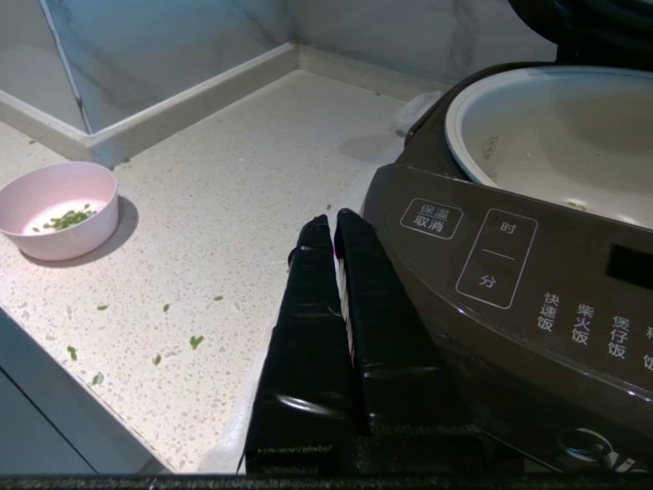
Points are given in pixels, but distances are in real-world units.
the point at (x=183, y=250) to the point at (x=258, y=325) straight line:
121 mm
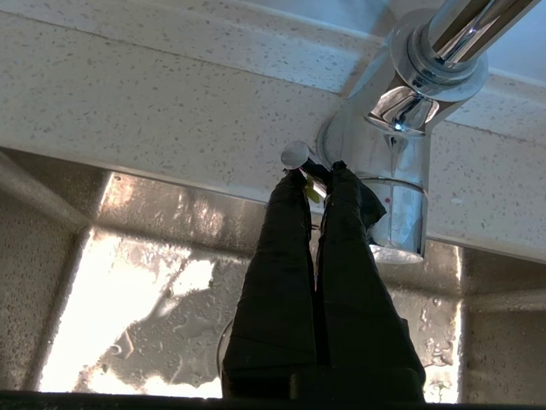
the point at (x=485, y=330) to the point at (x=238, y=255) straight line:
291 mm
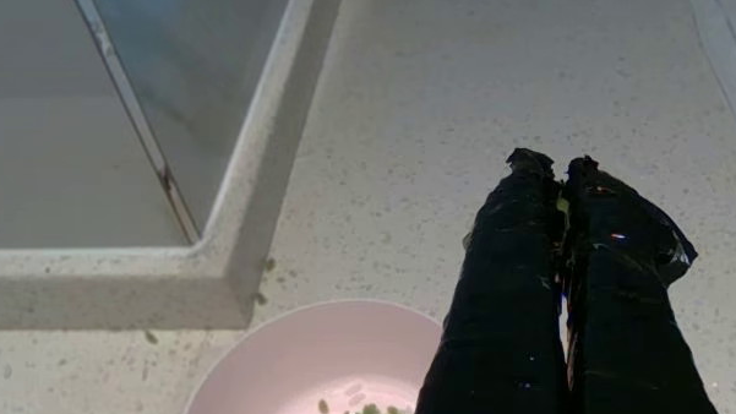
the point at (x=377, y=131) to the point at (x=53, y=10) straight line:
221 mm
